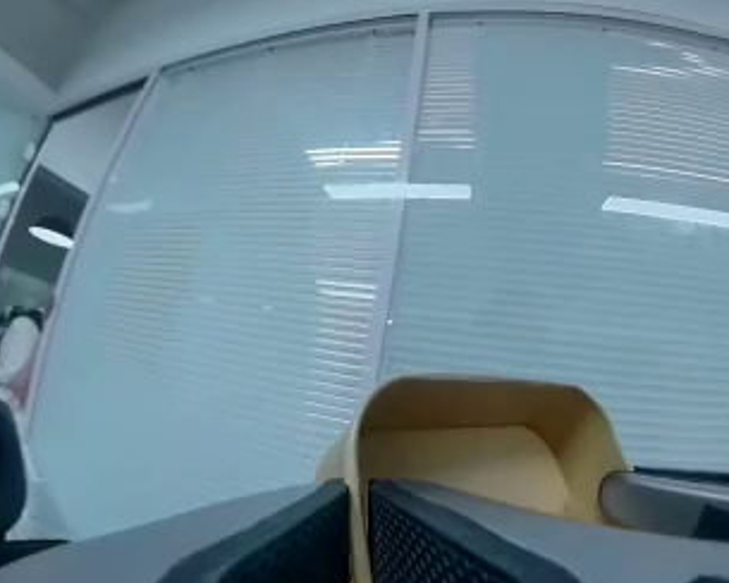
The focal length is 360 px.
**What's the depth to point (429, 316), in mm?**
698 mm.

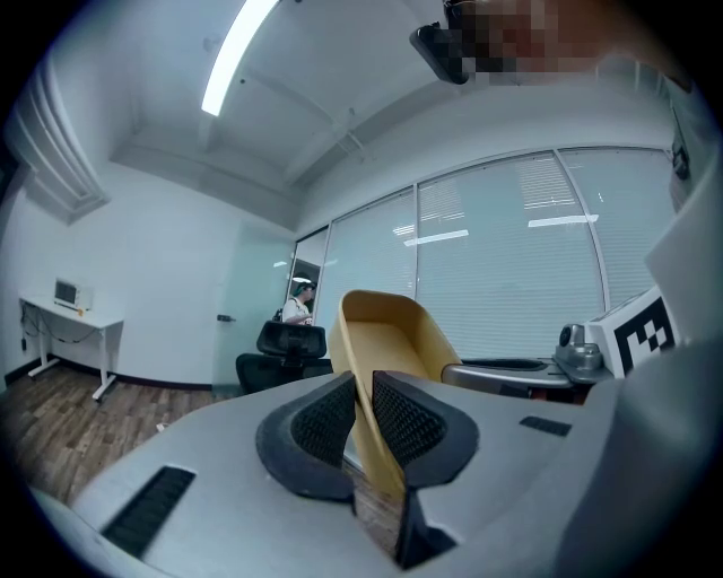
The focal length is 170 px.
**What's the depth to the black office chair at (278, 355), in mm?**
692 mm.

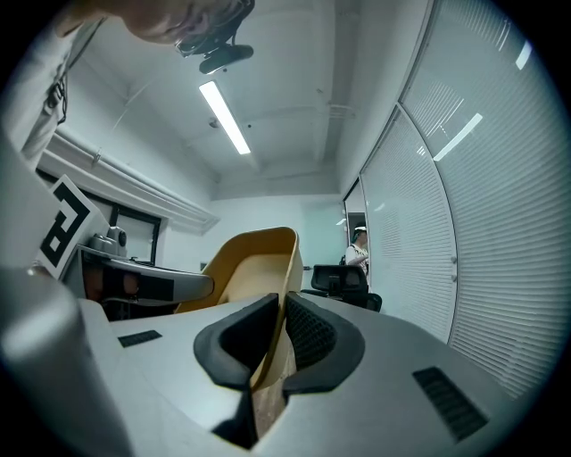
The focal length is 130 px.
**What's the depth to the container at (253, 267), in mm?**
164 mm.

